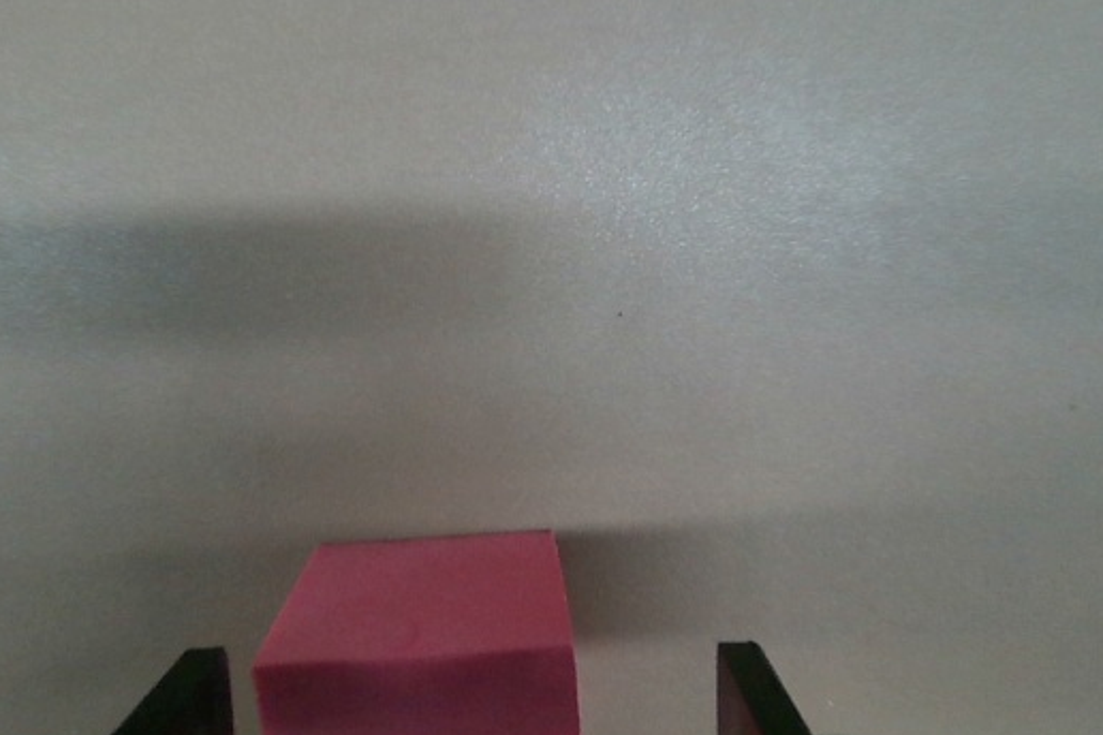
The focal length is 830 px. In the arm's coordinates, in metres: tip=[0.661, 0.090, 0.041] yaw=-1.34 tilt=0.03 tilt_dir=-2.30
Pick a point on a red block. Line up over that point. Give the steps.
Red block: at (413, 667)
Going straight down, the gripper lands at: (476, 656)
Gap right in the picture ≈ -0.011 m
Gap up in the picture ≈ 0.005 m
Picture right, in the arm's axes = (cos(yaw), sin(yaw)) = (cos(-1.34), sin(-1.34)) = (0.229, -0.973)
Picture up, in the arm's axes = (-sin(yaw), cos(yaw)) = (0.973, 0.229)
Move = gap right × picture right + gap up × picture up = -0.011 × (0.229, -0.973) + 0.005 × (0.973, 0.229) = (0.002, 0.012) m
Goal = tip + move = (0.661, 0.090) + (0.002, 0.012) = (0.663, 0.102) m
Length of the move = √(0.002² + 0.012²) = 0.012 m
Already lined up (within 0.02 m)? 0.012 < 0.02, so yes
